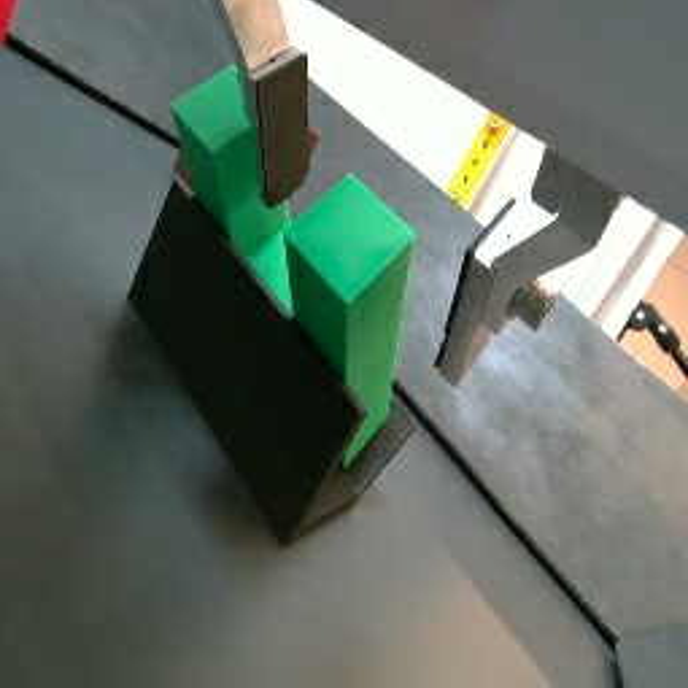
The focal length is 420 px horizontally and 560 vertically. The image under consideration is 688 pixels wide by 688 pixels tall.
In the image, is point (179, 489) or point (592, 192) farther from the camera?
point (179, 489)

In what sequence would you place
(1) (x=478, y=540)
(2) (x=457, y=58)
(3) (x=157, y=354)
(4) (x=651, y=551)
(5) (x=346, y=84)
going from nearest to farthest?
(2) (x=457, y=58), (3) (x=157, y=354), (1) (x=478, y=540), (4) (x=651, y=551), (5) (x=346, y=84)

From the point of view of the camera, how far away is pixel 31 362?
0.434 feet

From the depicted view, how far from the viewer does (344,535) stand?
0.594ft

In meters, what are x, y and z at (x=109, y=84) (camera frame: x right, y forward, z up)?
(-0.231, 0.407, 0.191)

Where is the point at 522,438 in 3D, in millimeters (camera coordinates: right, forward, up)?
(152, 362, -61)

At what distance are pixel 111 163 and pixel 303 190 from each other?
0.733 feet

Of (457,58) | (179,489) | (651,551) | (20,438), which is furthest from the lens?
(651,551)

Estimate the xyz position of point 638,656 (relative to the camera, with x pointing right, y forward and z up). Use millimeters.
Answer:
(185, 268, -148)

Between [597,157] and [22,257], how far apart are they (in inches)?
7.76

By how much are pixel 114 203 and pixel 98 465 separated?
0.603 feet

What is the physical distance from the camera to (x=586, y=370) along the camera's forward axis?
0.399m

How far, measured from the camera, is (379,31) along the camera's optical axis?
7.9 centimetres

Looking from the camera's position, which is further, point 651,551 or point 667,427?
point 667,427

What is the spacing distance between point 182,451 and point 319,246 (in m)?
0.076

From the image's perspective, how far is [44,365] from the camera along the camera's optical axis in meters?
0.136

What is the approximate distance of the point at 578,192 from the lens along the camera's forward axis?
8.5 centimetres

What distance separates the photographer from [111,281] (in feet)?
0.649

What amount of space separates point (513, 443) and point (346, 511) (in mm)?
217

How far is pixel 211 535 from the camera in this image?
0.134m

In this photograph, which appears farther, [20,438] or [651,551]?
[651,551]

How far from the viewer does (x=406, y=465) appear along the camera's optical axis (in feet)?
0.930

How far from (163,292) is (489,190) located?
0.526m
